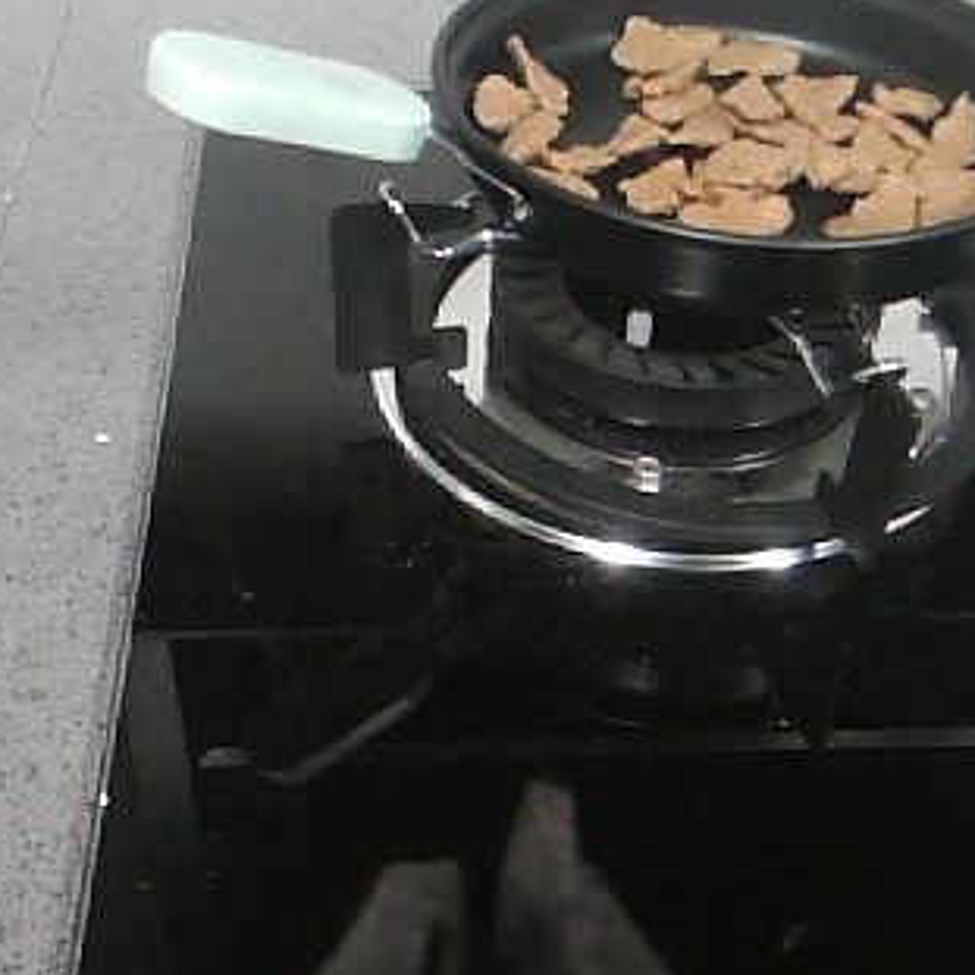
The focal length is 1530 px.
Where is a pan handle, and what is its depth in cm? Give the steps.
Position in the image: (227, 83)
Opposite edges: (149, 69), (428, 125)
Span in the image = √((428 − 149)² + (125 − 69)²) = 285 px
Physical span ≈ 6.1 cm
Depth = focal length × physical span ÷ span in the image = 1530 × 6.1 ÷ 285 = 32.7 cm
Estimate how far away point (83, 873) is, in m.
0.326
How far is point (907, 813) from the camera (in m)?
0.342
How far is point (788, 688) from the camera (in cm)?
36.6
